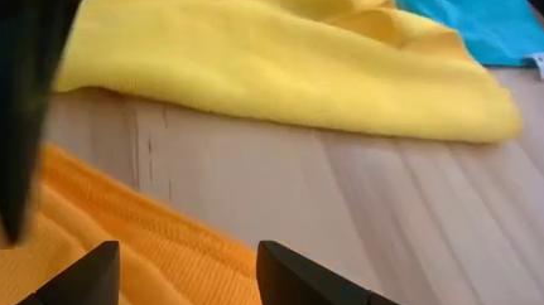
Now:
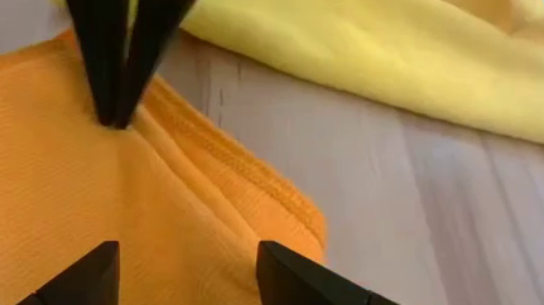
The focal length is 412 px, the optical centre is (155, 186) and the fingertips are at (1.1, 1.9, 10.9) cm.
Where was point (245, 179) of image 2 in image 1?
[175, 243]
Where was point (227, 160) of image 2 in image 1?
[154, 227]
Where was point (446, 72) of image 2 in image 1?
[351, 89]
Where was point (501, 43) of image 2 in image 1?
[393, 58]
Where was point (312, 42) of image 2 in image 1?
[227, 80]
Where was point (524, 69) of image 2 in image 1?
[417, 78]
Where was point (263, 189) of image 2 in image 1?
[195, 248]
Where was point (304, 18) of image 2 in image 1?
[217, 59]
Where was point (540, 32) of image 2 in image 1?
[425, 44]
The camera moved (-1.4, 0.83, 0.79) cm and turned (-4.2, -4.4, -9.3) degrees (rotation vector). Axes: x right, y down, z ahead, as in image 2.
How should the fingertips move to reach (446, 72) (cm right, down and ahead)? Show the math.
Match in image 1: (351, 89)
Lens distortion: small
Corrected for the turn = (351, 89) rotated by (4.2, 4.4, 9.3) degrees = (412, 90)
Disparity in x = 412 - 446 = -34 px
Pixels from centre = 412 - 155 = 257 px
Depth = (focal length × move right - pixels from centre × move ahead) / disparity = (412 × (-1.4) - 257 × 0.79) / (-34) = (-576.8 - 203.03) / (-34) = -779.83 / (-34) = 22.9 cm
Right of the camera ≈ 16.4 cm
Down from the camera ≈ -6.4 cm
From the fingertips = (right, down, depth) - fingertips = (16.4, -6.4, 22.9) - (1.1, 1.9, 10.9) = (15.3, -8.3, 12.0) cm
If I closed now, would that point be between the fingertips? no
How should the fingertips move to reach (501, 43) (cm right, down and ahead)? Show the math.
Match in image 1: (393, 58)
Lens distortion: small
Corrected for the turn = (393, 58) rotated by (4.2, 4.4, 9.3) degrees = (465, 63)
Disparity in x = 465 - 501 = -36 px
Pixels from centre = 465 - 155 = 310 px
Depth = (focal length × move right - pixels from centre × move ahead) / disparity = (412 × (-1.4) - 310 × 0.79) / (-36) = (-576.8 - 244.9) / (-36) = -821.7 / (-36) = 22.8 cm
Right of the camera ≈ 19.5 cm
Down from the camera ≈ -8.0 cm
From the fingertips = (right, down, depth) - fingertips = (19.5, -8.0, 22.8) - (1.1, 1.9, 10.9) = (18.4, -9.9, 11.9) cm
If I closed now, would that point be between the fingertips? no
